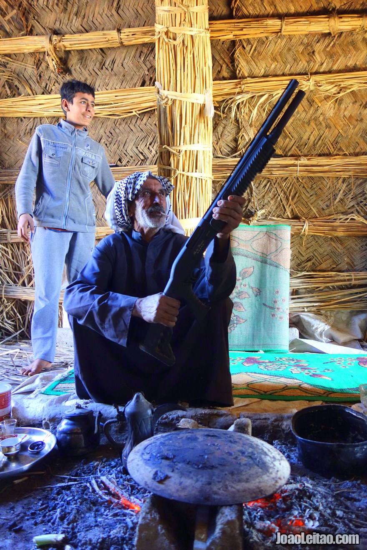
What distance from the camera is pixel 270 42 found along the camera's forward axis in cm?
370

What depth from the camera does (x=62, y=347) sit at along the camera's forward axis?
144 inches

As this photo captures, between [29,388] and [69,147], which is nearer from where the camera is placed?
[29,388]

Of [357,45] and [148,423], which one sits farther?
[357,45]

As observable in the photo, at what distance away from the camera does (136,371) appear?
206 centimetres

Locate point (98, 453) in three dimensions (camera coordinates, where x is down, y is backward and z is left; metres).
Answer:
(0.79, -1.84, 0.37)

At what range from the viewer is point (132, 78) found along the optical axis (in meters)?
3.74

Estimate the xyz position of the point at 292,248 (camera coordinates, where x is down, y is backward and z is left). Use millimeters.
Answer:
(-252, -3918, -1027)

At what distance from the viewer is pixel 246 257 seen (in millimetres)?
3570

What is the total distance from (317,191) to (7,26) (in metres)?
3.21

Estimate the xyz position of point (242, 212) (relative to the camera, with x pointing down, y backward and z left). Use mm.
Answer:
(-264, -1757, -248)

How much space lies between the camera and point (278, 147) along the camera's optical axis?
3871mm

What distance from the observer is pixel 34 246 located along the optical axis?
9.64ft

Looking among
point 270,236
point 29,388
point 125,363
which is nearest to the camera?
point 125,363

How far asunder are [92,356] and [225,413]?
2.25ft

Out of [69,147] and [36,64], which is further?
[36,64]

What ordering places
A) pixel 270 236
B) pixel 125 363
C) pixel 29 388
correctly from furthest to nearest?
pixel 270 236 > pixel 29 388 > pixel 125 363

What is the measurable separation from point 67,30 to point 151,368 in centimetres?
330

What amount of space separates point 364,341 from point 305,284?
72cm

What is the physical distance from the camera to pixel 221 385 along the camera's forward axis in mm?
1951

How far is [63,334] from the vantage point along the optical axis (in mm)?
3688

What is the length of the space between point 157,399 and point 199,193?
151 centimetres

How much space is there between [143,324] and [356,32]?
3.33 metres
